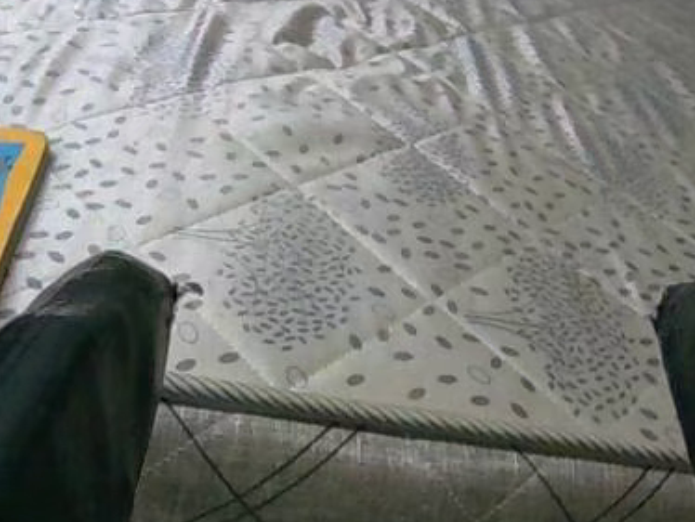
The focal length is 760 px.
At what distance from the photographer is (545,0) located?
0.767 m

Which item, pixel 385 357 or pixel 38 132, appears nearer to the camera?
pixel 385 357

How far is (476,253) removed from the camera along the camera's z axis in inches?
16.33

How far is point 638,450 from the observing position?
1.090ft

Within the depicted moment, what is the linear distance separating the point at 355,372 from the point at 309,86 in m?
0.241

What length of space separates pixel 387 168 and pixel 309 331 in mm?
150

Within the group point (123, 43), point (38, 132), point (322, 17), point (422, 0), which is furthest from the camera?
point (422, 0)

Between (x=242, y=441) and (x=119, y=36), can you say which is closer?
(x=242, y=441)

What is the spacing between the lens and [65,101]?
422mm

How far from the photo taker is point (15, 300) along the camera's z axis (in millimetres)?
310

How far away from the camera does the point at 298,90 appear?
0.498m

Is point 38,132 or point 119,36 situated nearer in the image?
point 38,132

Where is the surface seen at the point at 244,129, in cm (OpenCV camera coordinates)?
(-6.0, -7.7, 44.5)

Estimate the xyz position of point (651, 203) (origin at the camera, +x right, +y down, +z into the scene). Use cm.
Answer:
(20.4, -3.9, 50.8)

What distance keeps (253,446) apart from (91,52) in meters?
0.286

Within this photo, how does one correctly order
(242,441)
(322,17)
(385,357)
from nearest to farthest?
(242,441), (385,357), (322,17)

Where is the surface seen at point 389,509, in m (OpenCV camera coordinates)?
(0.017, 0.102, 0.312)

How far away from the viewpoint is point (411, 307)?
1.212 feet

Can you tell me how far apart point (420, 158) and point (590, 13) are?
411 millimetres

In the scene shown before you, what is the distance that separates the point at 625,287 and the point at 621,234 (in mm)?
51

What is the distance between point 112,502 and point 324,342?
0.261 m

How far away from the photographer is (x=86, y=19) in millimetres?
496

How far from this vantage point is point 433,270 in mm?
394
